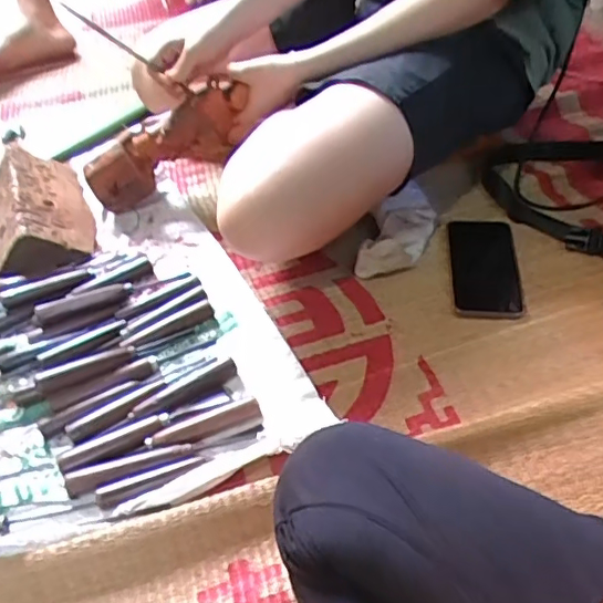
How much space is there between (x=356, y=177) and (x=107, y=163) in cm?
31.1

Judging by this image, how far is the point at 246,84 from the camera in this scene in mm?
760

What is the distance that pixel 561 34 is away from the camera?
719mm

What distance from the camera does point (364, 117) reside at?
0.63 meters

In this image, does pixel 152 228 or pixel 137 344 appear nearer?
pixel 137 344

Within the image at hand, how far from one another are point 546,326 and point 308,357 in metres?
0.26

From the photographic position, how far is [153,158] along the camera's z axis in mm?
807

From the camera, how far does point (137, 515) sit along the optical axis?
53.7 cm

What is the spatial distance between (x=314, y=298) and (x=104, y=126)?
526mm

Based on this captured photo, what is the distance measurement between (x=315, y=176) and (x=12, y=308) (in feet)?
1.23

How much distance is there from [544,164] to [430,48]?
0.837 ft

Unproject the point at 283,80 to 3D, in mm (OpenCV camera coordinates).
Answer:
(-21, -263, 750)

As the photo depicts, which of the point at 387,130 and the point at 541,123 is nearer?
the point at 387,130

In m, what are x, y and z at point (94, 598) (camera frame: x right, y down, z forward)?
(-0.174, 0.250, 0.513)

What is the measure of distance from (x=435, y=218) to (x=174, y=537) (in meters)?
0.49

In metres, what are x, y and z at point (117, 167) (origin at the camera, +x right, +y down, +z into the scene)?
(-0.225, -0.164, 0.765)

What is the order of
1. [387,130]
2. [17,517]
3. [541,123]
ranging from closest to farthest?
[17,517], [387,130], [541,123]

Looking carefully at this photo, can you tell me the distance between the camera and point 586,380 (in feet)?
2.05

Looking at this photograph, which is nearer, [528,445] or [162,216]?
[528,445]

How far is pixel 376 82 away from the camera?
0.65 metres

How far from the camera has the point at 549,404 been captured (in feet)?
1.97

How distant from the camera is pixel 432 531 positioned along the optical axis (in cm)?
39.5

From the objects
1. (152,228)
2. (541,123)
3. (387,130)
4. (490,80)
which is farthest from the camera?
(541,123)
